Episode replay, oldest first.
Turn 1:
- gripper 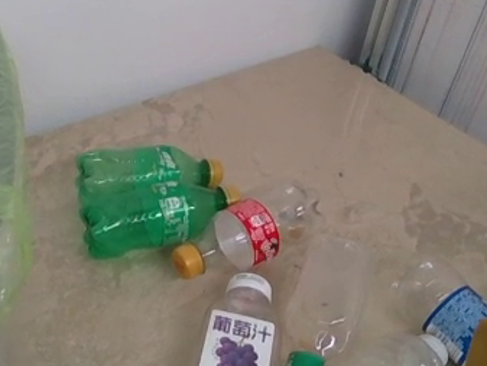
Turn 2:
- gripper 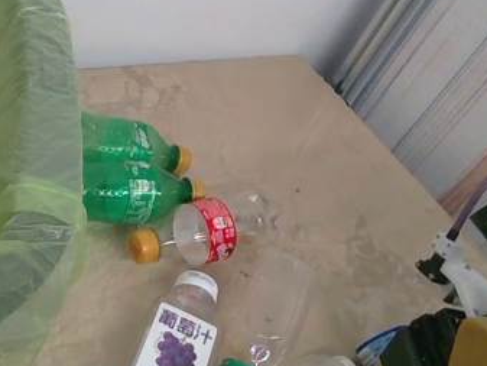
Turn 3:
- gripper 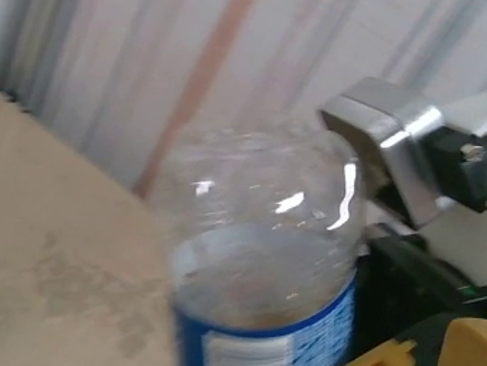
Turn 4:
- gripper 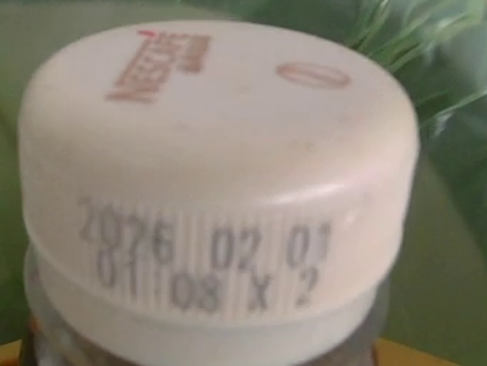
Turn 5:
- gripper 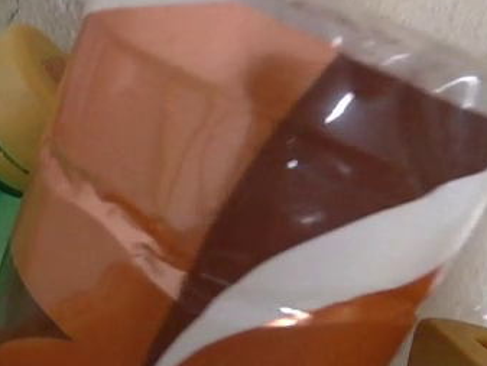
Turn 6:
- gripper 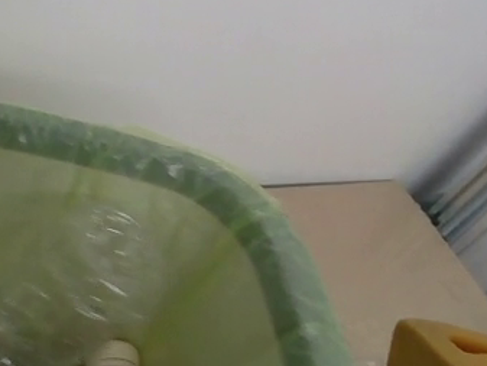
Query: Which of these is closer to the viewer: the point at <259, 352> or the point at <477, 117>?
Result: point at <259, 352>
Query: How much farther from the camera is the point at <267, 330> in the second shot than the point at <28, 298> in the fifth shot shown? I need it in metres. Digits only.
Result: 0.411
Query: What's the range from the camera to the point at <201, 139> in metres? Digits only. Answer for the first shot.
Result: 0.711
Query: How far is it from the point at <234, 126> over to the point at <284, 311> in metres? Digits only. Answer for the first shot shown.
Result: 0.308
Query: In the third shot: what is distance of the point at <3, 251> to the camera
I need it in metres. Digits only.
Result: 0.582
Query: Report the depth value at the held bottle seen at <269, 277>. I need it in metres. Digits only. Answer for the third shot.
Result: 0.163
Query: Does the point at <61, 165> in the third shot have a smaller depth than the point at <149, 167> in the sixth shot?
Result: No
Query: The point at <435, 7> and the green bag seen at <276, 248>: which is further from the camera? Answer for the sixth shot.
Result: point at <435, 7>
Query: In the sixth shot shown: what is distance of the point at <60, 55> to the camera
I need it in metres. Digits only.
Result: 0.485
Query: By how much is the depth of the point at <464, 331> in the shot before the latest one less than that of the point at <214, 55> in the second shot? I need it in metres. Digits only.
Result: 0.747
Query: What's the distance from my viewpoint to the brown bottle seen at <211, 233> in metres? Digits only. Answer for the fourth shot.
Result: 0.048
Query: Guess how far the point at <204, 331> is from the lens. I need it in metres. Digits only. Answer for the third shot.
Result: 0.167
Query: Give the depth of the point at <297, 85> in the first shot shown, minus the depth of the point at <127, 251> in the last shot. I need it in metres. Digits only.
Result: 0.544
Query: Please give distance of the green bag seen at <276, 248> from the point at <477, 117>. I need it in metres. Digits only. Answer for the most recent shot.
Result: 0.759
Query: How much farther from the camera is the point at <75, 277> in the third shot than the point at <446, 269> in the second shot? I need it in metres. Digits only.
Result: 0.091
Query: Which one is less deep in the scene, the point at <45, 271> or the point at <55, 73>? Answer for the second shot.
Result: point at <45, 271>
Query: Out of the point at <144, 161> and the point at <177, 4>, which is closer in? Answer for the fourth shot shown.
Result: point at <144, 161>
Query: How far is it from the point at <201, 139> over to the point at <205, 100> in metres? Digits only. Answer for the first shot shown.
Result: 0.090
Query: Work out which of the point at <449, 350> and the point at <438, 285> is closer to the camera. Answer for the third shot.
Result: point at <449, 350>
